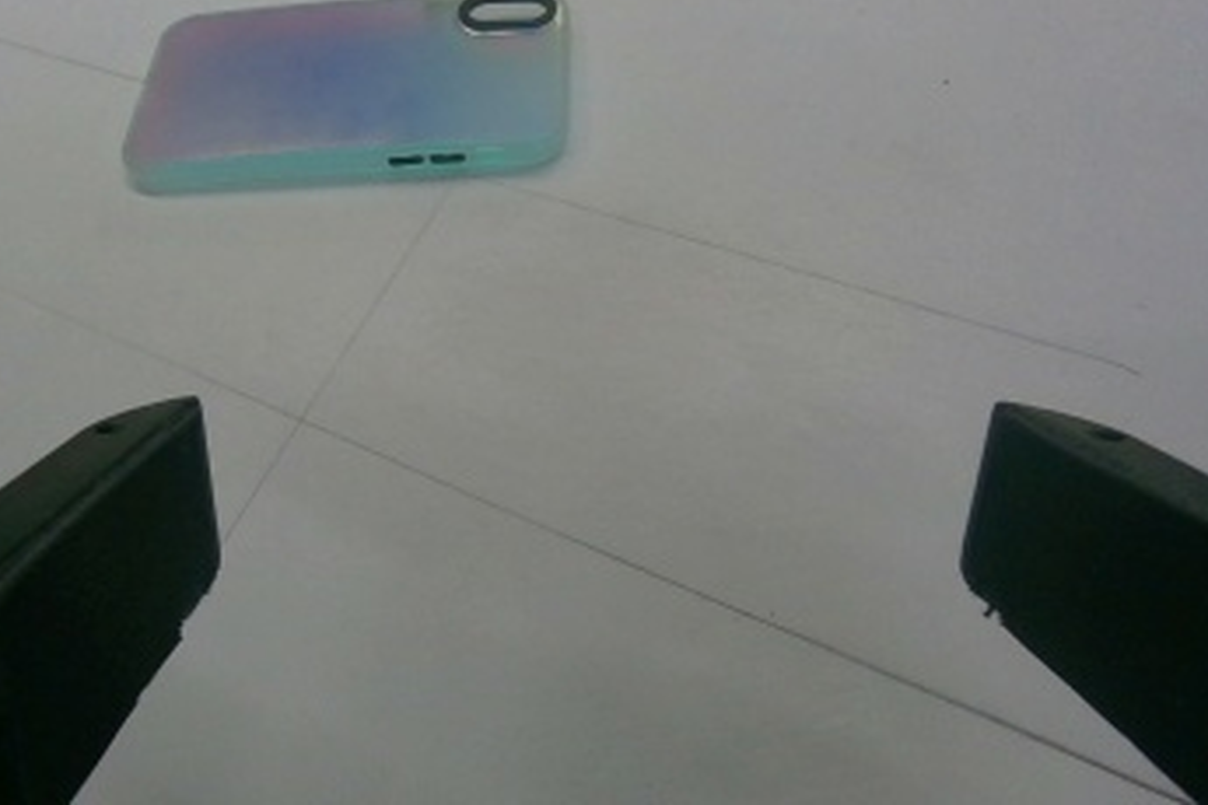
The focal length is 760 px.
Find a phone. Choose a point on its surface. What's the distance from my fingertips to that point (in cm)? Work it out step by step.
Where the fingertips would meet: pixel (577, 428), depth ≈ 11.2 cm
Phone: pixel (351, 89), depth ≈ 24.9 cm
Forward = object depth - fingertip depth = 24.9 - 11.2 = 13.7 cm
Right of the fingertips ≈ -6.3 cm
Down from the fingertips ≈ -10.3 cm
Total distance = √(forward² + right² + down²) = √(13.7² + (-6.3)² + (-10.3)²) = 18.3 cm
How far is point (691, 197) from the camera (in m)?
0.22
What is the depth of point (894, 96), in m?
0.23
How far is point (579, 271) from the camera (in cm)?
21.7
